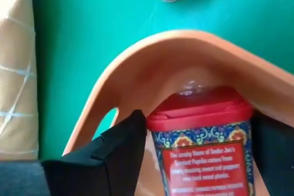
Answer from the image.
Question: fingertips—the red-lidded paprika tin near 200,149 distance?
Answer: Estimated at 2.9 centimeters.

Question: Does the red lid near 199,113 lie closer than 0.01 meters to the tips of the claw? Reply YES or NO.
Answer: NO

